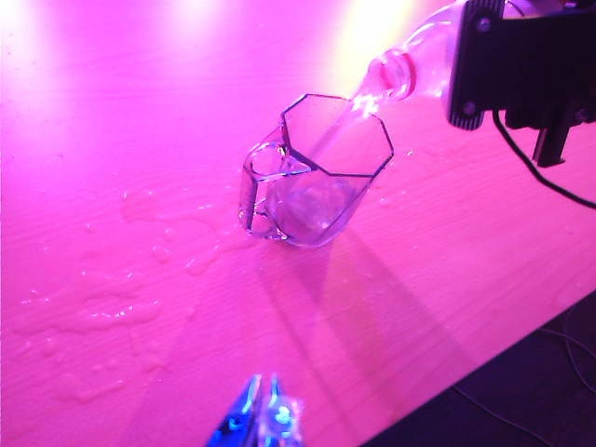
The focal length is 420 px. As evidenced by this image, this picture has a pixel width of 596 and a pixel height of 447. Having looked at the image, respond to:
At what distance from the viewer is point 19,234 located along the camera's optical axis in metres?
0.298

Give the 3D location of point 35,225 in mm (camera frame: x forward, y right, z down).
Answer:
(305, -194, 1)

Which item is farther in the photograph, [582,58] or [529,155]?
[529,155]

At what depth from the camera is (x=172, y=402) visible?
0.859ft

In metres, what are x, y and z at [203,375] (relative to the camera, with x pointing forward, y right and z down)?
(0.276, -0.067, 0.098)

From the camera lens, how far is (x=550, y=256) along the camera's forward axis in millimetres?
423

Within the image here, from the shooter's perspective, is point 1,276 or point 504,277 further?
point 504,277

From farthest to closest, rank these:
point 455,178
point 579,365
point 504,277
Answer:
point 579,365
point 455,178
point 504,277

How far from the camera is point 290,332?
308mm

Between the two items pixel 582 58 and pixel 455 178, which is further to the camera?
pixel 455 178

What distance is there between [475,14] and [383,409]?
0.835ft

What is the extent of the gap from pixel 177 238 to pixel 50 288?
0.089 meters

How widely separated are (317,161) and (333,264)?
0.094m

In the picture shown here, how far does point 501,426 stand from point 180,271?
117.6 centimetres

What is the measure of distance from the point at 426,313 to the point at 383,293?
0.128ft

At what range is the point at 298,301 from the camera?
32.4 centimetres

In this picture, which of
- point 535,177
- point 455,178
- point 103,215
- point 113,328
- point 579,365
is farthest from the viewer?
point 579,365

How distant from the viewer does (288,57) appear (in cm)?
50.6

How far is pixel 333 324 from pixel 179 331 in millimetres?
112

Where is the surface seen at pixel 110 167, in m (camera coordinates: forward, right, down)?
(0.351, -0.161, -0.047)

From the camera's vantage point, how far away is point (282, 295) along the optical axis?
1.060ft

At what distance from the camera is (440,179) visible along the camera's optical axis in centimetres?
44.8

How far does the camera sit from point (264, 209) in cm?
33.8
